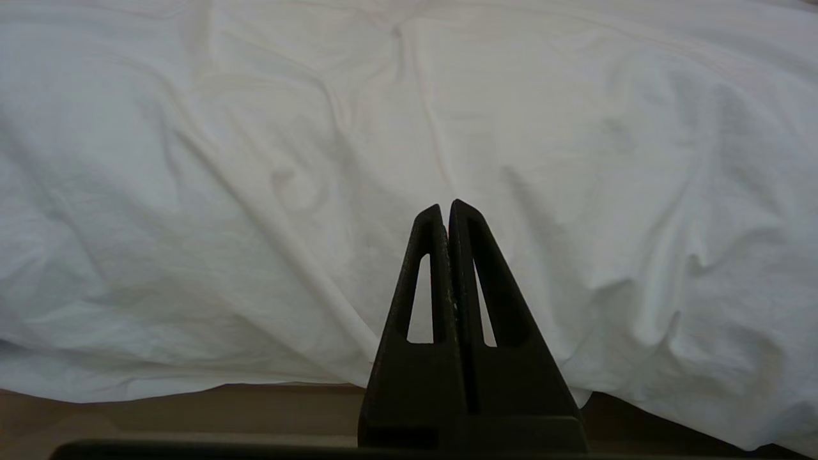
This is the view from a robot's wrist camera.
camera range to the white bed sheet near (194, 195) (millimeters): 298
